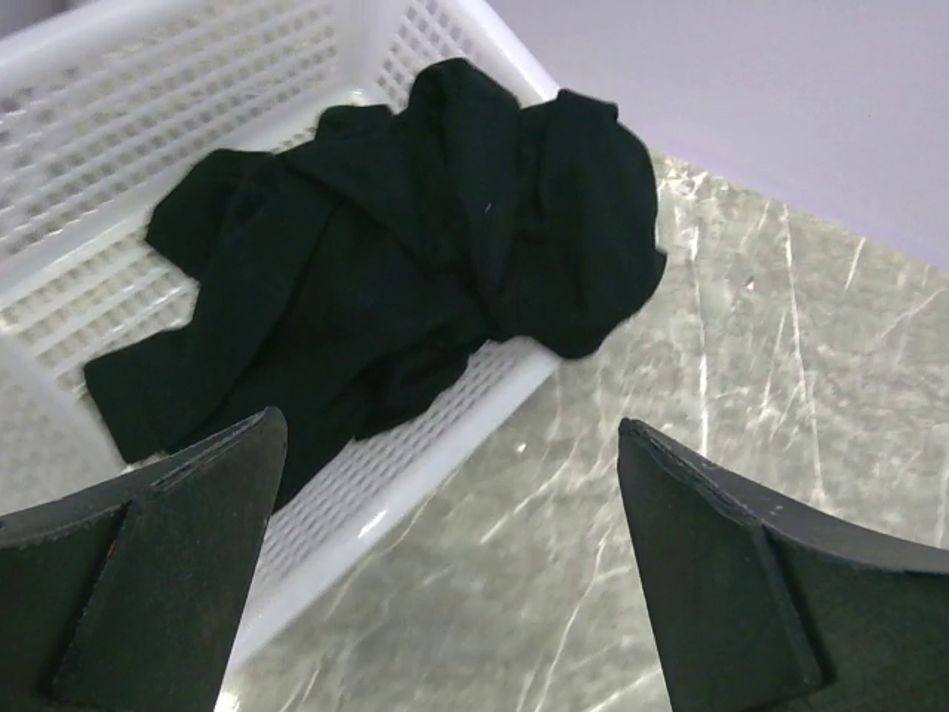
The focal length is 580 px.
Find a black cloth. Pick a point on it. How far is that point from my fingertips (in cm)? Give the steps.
Where the fingertips would meet: at (449, 429), depth ≈ 14.9 cm
Black cloth: at (361, 255), depth ≈ 29.1 cm
Forward = object depth - fingertip depth = 29.1 - 14.9 = 14.2 cm
Right of the fingertips ≈ -5.0 cm
Down from the fingertips ≈ -7.0 cm
Distance = √(forward² + right² + down²) = √(14.2² + (-5.0)² + (-7.0)²) = 16.6 cm
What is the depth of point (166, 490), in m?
0.093
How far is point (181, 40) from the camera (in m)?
0.293
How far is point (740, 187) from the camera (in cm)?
50.7
